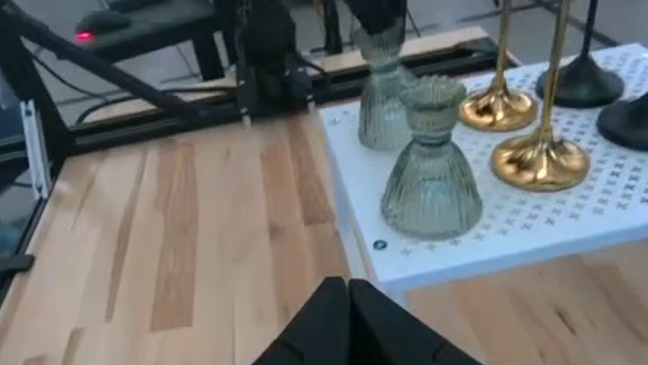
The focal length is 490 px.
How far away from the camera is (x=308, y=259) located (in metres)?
0.544

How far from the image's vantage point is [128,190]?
2.297ft

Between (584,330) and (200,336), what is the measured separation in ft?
1.156

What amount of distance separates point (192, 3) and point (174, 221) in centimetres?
71.2

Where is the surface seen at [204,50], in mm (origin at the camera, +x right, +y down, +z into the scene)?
(-293, -319, 1220)

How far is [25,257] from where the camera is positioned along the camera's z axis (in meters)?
0.597

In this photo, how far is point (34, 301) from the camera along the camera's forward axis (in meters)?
0.543

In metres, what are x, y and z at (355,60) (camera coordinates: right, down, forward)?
(0.056, -0.226, 0.943)

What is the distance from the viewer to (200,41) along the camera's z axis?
1.201m

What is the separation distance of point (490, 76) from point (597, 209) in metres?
0.199

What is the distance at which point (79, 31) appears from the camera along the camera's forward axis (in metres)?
1.051

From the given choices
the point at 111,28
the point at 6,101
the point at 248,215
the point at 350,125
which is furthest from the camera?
the point at 6,101

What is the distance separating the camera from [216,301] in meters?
0.510

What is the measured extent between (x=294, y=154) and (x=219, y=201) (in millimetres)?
132

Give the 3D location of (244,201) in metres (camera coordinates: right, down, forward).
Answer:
(-0.105, 0.025, 0.645)

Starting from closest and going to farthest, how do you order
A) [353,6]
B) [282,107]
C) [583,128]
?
[353,6] < [583,128] < [282,107]

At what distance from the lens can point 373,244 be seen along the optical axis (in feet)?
1.092

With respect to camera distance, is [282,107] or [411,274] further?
[282,107]

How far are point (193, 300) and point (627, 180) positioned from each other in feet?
1.329

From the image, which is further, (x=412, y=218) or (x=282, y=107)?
(x=282, y=107)

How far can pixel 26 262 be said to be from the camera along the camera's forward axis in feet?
1.938

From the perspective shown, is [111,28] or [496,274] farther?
[111,28]

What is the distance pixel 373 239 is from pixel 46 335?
387mm
